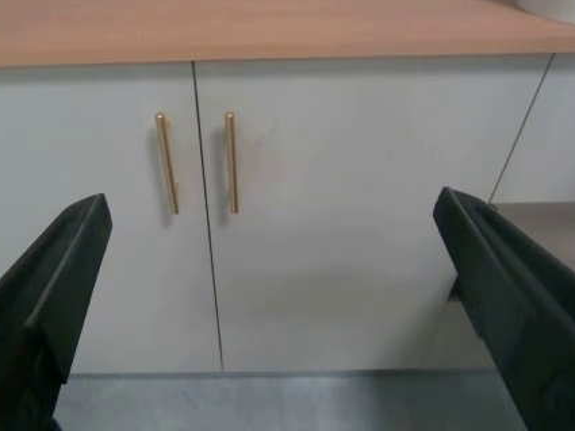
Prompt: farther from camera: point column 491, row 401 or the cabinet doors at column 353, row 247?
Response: I'd go with point column 491, row 401.

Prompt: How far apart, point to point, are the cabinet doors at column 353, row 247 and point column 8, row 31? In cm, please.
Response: Somewhere around 55.5 cm.

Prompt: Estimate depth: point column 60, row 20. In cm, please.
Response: Its depth is about 51.6 cm.

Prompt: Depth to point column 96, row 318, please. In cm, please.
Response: Maybe 75.1 cm.

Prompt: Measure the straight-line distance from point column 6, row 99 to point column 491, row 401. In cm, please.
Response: Close to 113.0 cm.

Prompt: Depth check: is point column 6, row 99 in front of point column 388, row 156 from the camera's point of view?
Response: yes

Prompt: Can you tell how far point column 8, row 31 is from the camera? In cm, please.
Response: Estimated at 48.4 cm.

